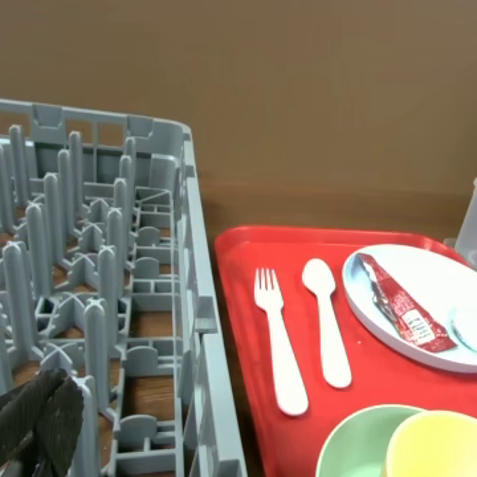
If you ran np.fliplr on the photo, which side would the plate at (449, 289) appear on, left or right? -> Left
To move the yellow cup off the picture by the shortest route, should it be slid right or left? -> Right
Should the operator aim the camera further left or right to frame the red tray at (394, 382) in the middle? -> Right
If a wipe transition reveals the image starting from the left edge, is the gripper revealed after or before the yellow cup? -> Before
